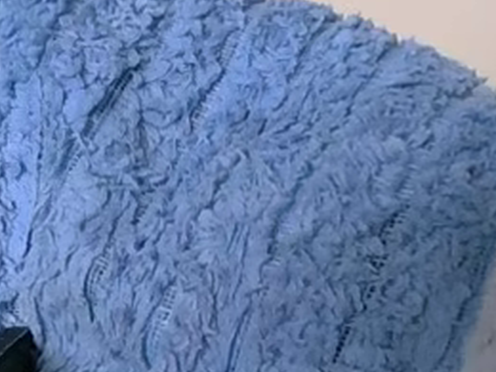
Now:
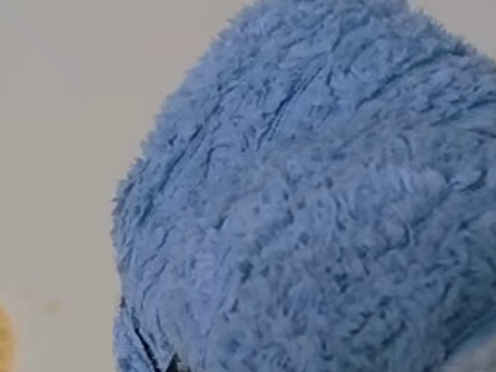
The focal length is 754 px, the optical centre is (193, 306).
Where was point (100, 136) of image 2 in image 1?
out of view
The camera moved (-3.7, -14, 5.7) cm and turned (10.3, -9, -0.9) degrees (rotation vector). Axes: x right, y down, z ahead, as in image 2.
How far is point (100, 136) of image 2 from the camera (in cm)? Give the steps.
In image 1: out of view, so can't triangulate
Depth by eye ≈ 18.2 cm
